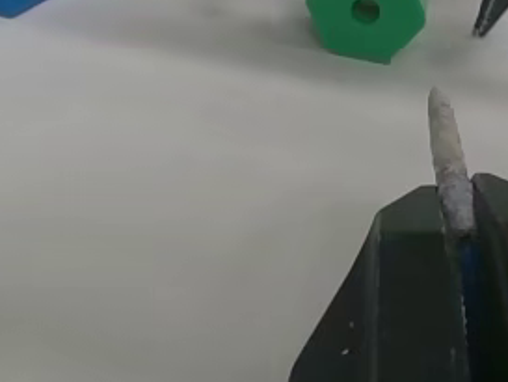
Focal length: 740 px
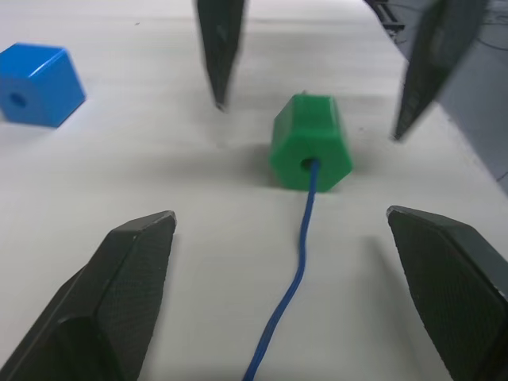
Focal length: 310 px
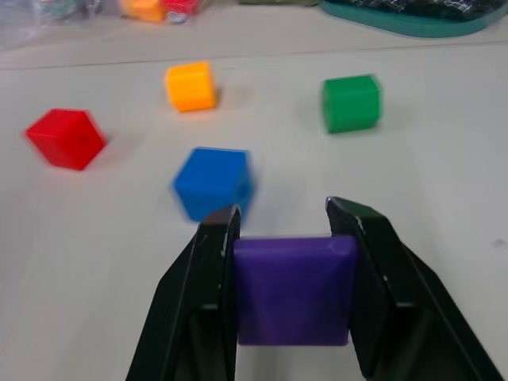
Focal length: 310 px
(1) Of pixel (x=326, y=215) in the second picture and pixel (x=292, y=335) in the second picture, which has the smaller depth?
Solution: Pixel (x=292, y=335) in the second picture, by the look of it.
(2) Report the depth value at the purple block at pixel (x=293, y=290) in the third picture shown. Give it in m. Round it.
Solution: Somewhere near 0.07 m.
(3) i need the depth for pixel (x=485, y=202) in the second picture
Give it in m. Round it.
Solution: It's about 0.13 m away.
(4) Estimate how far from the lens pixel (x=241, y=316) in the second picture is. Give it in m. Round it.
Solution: Its depth is about 0.09 m.
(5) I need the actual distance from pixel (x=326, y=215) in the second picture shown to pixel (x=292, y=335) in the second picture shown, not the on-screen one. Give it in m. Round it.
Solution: I'd say 0.05 m.
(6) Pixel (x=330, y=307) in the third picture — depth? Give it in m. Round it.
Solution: Roughly 0.08 m from the viewpoint.
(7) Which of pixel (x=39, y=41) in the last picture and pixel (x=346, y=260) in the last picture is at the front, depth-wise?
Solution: Pixel (x=346, y=260) in the last picture is nearer the lens.
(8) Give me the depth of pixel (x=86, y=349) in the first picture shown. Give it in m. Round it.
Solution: Estimated at 0.12 m.
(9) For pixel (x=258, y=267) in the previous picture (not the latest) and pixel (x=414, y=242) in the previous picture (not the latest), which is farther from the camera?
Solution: Pixel (x=258, y=267) in the previous picture (not the latest).
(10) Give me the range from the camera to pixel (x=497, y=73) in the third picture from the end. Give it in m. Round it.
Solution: Roughly 0.20 m.
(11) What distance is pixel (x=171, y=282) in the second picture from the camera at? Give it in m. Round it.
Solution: Looks like 0.10 m.
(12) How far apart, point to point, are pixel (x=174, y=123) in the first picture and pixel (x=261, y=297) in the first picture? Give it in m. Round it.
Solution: That's roughly 0.06 m.
